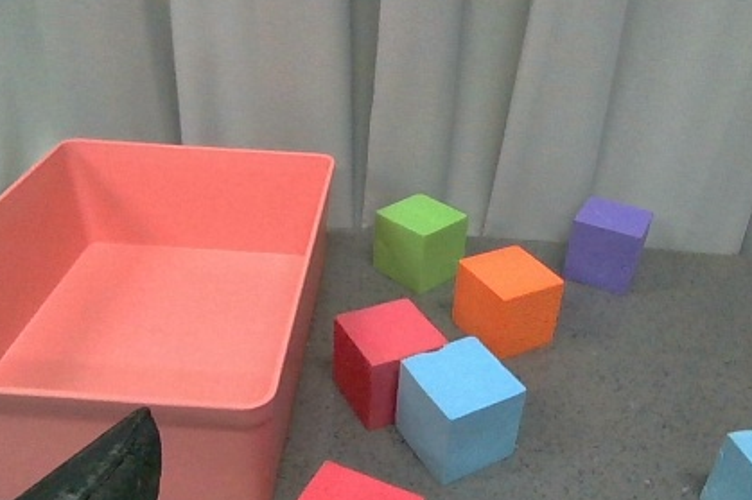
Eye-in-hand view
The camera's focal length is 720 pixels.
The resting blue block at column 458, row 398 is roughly nine centimetres across.
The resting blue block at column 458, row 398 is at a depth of forty-three centimetres.
